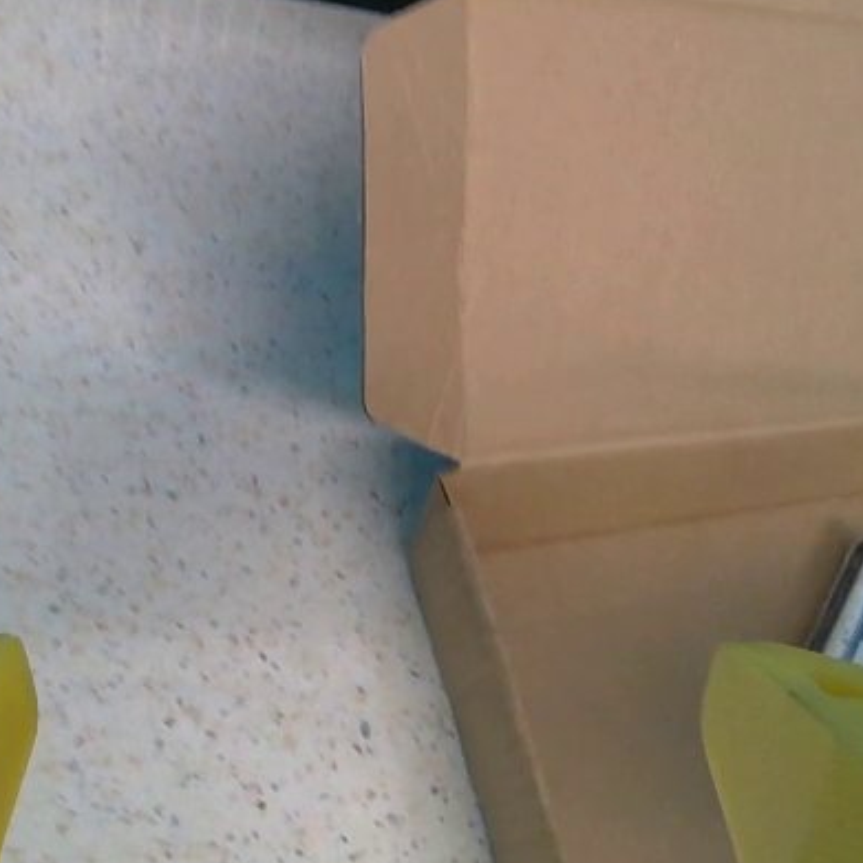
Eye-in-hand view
Query: Compute the lateral displacement of the paper box at 687,281 from the center of the fingertips. Use cm.
Result: Right 11.6 cm
Query: If the hand keeps moving straight where it points, how far until the fingertips are level with the paper box at 687,281? Use cm.
Result: About 22.7 cm
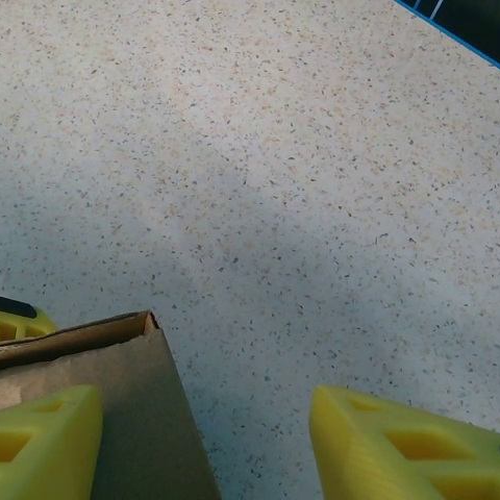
Query: Compute the lateral displacement of the box at 123,406 from the center of the fingertips. Use cm.
Result: Left 2.0 cm
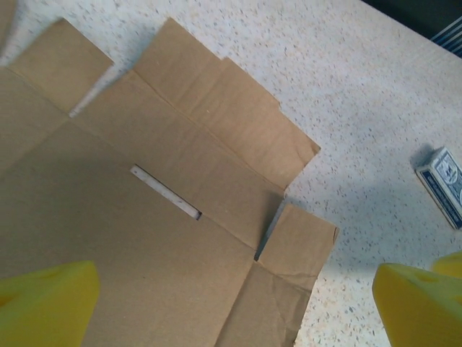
Query: Compute the lateral displacement of the blue box at 442,184 from the center of the fingertips. Use cm.
Result: Right 24.9 cm
